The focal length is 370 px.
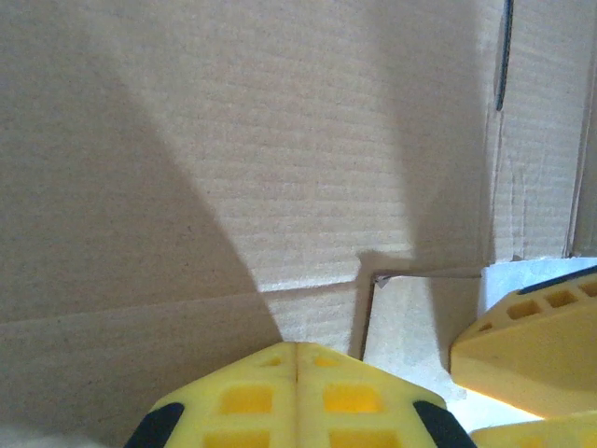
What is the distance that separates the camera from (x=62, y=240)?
0.07 metres

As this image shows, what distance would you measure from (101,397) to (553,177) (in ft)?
0.58

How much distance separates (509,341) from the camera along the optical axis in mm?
118

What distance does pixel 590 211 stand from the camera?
175 mm

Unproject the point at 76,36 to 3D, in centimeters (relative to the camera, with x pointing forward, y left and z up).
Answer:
(6.3, 3.8, 3.3)

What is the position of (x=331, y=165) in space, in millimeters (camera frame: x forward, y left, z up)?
(93, -10, 15)

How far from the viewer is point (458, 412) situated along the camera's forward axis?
0.445 ft

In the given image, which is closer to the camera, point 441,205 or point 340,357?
point 340,357

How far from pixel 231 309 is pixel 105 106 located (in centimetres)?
4.9

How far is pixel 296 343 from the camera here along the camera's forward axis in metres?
0.09

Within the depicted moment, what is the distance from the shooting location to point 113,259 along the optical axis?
0.07m

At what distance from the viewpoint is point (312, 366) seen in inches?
2.99

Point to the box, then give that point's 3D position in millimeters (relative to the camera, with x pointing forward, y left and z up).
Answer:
(233, 168), at (80, 13, 12)

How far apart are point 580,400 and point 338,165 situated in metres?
0.11

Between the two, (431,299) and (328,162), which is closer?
(328,162)

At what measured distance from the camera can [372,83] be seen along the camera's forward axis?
0.10m
